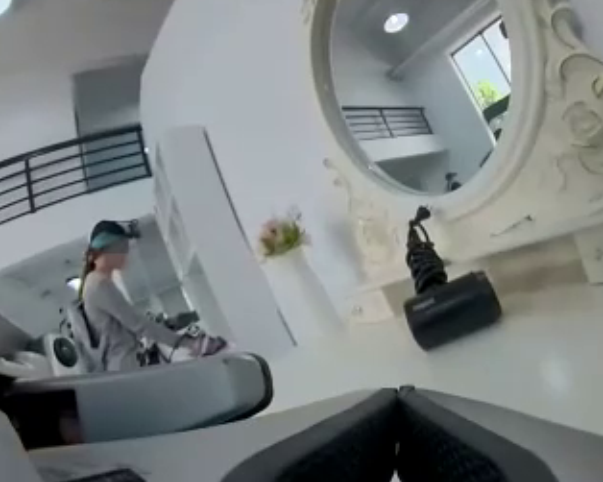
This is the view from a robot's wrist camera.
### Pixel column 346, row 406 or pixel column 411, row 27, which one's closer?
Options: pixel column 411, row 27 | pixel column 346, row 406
pixel column 346, row 406

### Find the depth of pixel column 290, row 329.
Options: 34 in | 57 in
57 in

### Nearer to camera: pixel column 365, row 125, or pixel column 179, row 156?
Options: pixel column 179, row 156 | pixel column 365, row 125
pixel column 365, row 125

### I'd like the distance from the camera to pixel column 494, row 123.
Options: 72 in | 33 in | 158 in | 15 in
15 in

